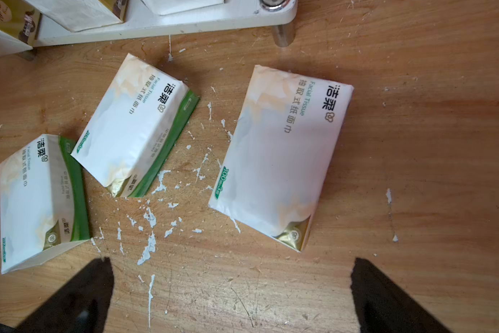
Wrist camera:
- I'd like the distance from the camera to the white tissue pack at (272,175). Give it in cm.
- ~20.2cm
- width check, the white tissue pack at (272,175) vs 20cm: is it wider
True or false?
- false
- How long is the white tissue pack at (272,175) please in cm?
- ~12.9cm
